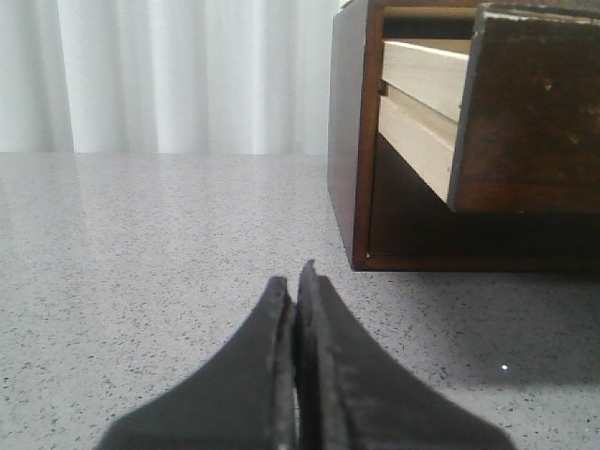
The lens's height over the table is 17cm.
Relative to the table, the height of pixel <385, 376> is 12cm.
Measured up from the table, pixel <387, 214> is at 5cm.
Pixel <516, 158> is 13cm above the table.
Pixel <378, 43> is 18cm above the table.
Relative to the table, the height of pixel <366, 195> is 7cm.
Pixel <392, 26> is 19cm above the table.
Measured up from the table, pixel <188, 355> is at 0cm.
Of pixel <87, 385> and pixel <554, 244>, pixel <87, 385> is lower.
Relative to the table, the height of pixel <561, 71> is 16cm.
